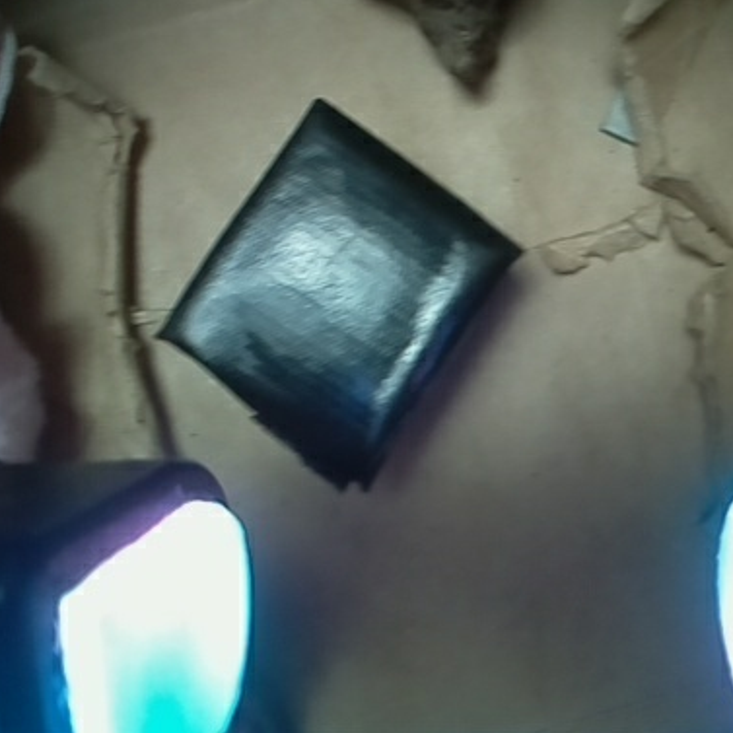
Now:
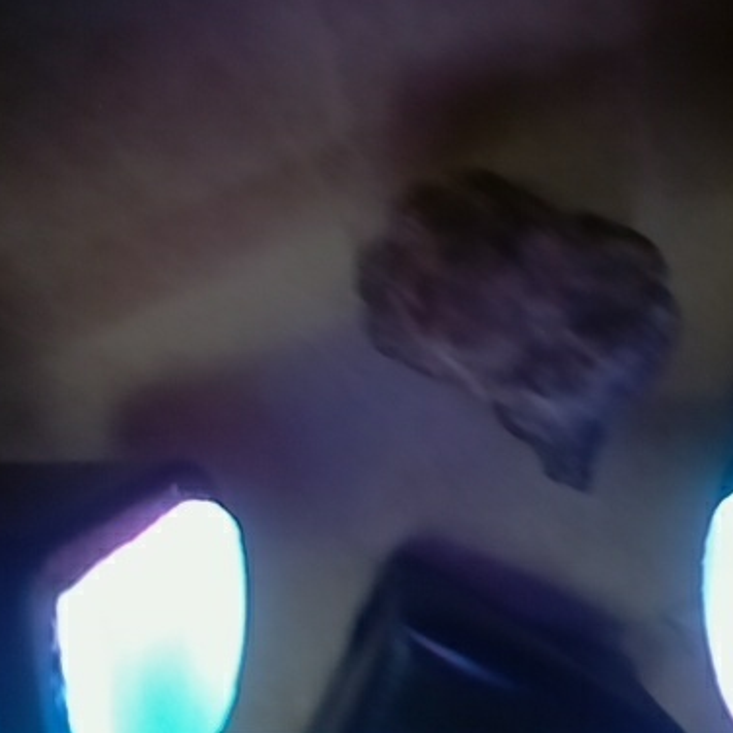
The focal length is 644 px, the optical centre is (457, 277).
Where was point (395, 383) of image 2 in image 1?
[356, 28]
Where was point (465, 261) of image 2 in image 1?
out of view
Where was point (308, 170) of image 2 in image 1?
out of view
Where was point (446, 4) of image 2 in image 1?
out of view
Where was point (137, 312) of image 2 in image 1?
out of view
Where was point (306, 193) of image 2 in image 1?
out of view
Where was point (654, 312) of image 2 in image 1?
out of view
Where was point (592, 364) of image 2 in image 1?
out of view
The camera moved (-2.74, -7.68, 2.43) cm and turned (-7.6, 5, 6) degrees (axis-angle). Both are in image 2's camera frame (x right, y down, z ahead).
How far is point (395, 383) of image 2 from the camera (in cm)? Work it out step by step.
Same point in image 1: (356, 28)
Lens distortion: small
Corrected for the turn = (356, 28) rotated by (7.6, -5, -6) degrees = (257, -66)
Shift in y = -66 - 383 = -449 px
Pixels from centre = -66 - 277 = -343 px
Depth = (focal length · move down - pixels from centre · move ahead) / shift = (644 · (-7.68) - (-343) · 2.43) / (-449) = (-4945.92 - (-833.49)) / (-449) = -4112.43 / (-449) = 9.2 cm
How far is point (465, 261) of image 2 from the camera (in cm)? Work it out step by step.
Same point in image 1: out of view, so can't triangulate
Estimated depth ≈ 6.5 cm
